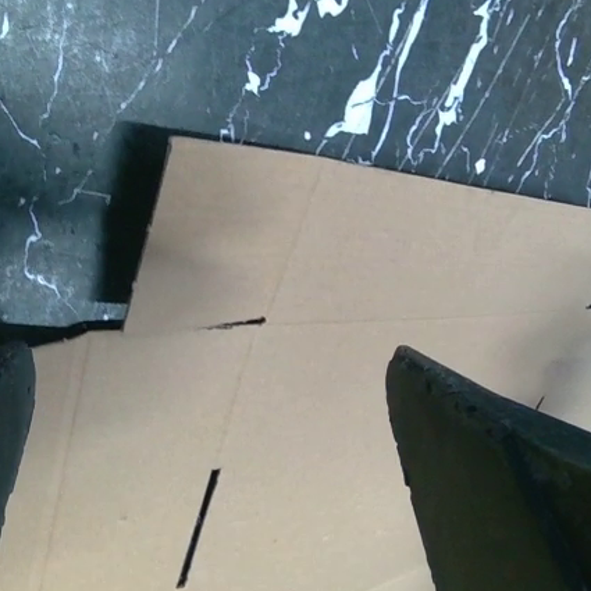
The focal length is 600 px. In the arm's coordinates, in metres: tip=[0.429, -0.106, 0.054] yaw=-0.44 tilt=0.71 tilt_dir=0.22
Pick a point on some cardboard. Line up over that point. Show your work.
Cardboard: pixel (377, 260)
Going straight down, the gripper lands at: (145, 296)
Error right in the picture ≈ 0.097 m
Error up in the picture ≈ -0.013 m, ignoring height (the point only appears above the landing spot because of the viewpoint)
Picture right, in the arm's axes = (cos(yaw), sin(yaw)) = (cos(-0.44), sin(-0.44)) = (0.905, -0.426)
Picture up, in the arm's axes = (-sin(yaw), cos(yaw)) = (0.426, 0.905)
Move = error right × picture right + error up × picture up = 0.097 × (0.905, -0.426) + (-0.013) × (0.426, 0.905) = (0.082, -0.053) m
New position = tip + move = (0.429, -0.106) + (0.082, -0.053) = (0.511, -0.159) m
Distance to move = √(0.082² + (-0.053)²) = 0.098 m
Lined up before moving (within 0.02 m)? 0.098 ≥ 0.02, so no
